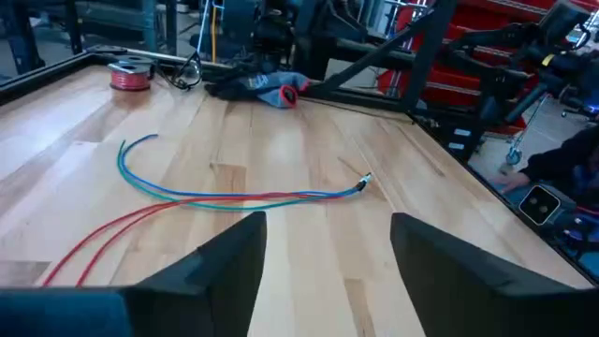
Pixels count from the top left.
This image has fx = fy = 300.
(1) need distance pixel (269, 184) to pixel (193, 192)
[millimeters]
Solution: 88 mm
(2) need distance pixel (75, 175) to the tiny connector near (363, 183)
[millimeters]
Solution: 336 mm
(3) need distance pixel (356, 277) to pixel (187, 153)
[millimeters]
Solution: 252 mm
